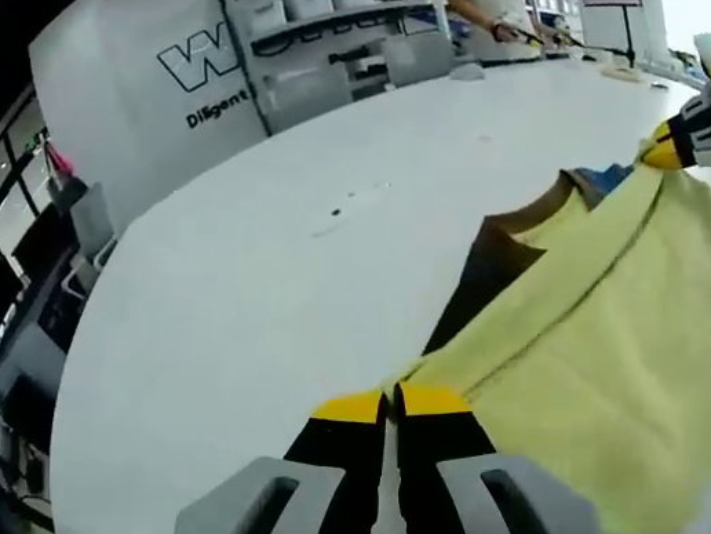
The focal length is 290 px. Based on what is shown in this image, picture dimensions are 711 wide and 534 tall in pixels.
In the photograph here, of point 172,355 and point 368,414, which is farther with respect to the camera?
point 172,355

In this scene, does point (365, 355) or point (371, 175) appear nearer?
point (365, 355)

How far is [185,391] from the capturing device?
0.583 ft

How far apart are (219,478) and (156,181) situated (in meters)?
2.485

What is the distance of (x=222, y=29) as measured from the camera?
1580mm

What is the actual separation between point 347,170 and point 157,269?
30.3 cm

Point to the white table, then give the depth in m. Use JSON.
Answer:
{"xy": [276, 300], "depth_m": 0.222}

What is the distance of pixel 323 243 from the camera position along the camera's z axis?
0.260 metres

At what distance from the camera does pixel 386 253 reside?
224mm

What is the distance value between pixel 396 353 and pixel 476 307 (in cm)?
5.2

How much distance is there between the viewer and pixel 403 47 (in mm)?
1635

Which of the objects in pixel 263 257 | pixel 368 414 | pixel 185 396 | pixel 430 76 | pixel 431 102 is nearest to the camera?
pixel 368 414

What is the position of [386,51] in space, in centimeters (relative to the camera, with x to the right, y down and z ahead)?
(18.3, -147.2, 161.0)

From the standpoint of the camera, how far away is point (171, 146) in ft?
6.124

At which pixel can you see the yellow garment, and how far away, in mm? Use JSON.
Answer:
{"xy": [620, 340], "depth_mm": 99}

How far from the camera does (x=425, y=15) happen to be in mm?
2035

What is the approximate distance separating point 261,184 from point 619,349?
1.587 feet

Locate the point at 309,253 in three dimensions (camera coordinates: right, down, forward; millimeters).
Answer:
(-41, -12, 256)

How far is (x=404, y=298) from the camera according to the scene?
185 millimetres
